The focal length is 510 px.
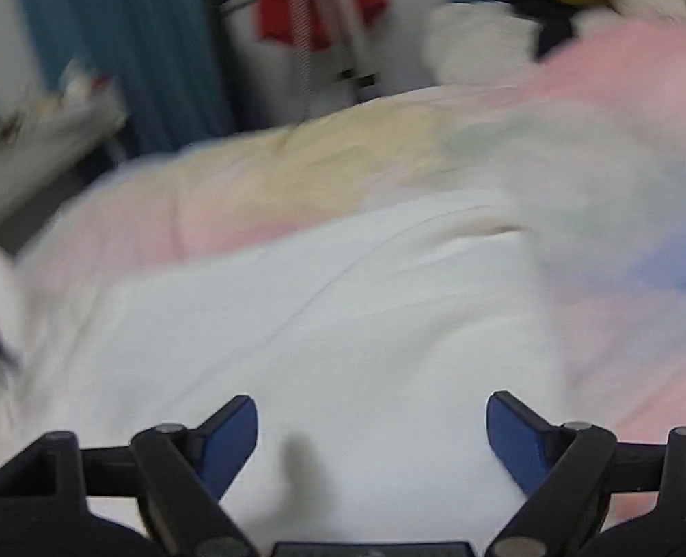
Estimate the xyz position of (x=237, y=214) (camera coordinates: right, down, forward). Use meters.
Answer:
(-0.108, -0.065, 0.510)

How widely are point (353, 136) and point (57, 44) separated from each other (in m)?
1.997

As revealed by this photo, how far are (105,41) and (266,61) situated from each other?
0.731 meters

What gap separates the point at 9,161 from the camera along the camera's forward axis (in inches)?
53.10

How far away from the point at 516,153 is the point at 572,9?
84.6 centimetres

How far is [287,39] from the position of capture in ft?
4.849

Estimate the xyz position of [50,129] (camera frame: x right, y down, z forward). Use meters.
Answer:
(-1.020, -0.520, 1.502)

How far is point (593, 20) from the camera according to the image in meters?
0.877

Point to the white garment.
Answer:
(337, 325)

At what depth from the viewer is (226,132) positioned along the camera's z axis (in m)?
1.832

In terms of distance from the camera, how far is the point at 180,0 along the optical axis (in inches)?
62.60

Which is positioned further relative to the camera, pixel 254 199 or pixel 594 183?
pixel 254 199

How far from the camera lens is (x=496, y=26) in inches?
41.30

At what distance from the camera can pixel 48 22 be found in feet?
5.761

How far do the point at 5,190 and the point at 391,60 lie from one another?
133.9 centimetres

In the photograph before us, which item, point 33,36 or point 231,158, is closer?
point 231,158

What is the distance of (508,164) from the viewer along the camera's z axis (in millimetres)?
370

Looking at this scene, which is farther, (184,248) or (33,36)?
(33,36)
